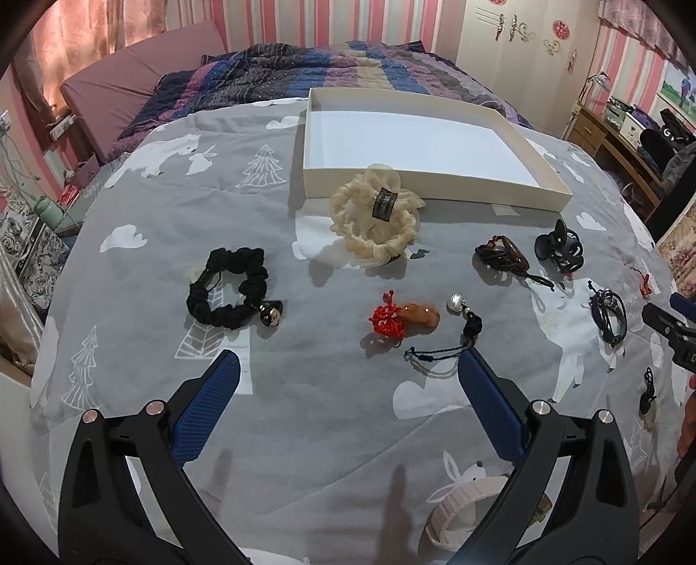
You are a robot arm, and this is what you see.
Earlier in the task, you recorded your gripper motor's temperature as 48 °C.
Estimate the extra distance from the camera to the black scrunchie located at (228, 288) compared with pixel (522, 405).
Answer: About 12.3 centimeters.
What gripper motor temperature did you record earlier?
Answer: 48 °C
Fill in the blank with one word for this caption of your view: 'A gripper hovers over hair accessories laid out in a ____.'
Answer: Bedroom
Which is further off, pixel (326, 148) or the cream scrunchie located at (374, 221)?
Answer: Pixel (326, 148).
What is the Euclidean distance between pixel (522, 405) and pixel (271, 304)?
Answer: About 15.6 centimeters.
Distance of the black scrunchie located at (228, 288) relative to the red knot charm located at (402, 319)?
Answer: About 12.9 centimeters.
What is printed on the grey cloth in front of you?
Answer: It has white animal shapes, clouds and outlined trees on it.
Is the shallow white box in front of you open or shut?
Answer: Open at the top
